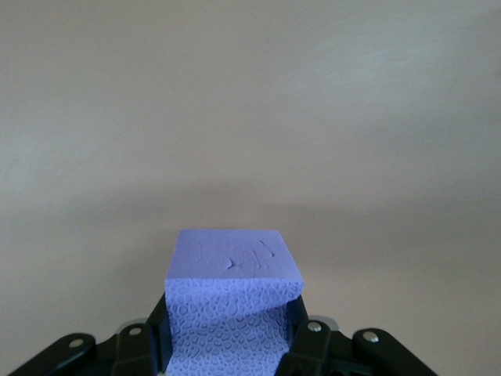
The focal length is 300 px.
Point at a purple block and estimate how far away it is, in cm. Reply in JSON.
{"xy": [232, 281], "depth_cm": 13.0}
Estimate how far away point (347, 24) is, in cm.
23.7
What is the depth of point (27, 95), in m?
0.246
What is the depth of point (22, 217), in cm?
26.1
